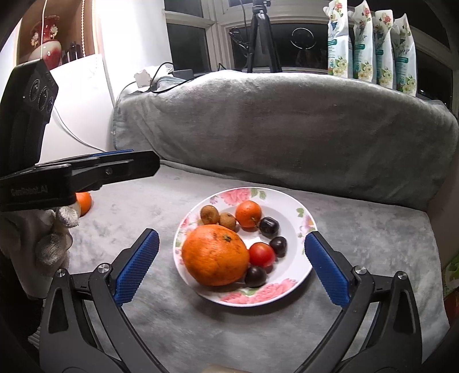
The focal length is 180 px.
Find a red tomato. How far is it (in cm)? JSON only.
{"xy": [262, 254], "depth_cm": 17.9}
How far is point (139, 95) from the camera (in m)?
0.39
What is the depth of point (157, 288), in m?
0.18
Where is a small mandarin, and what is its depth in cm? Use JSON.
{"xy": [248, 214], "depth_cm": 23.0}
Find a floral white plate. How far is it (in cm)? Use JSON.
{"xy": [298, 264], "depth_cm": 16.8}
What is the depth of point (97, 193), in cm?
38.3
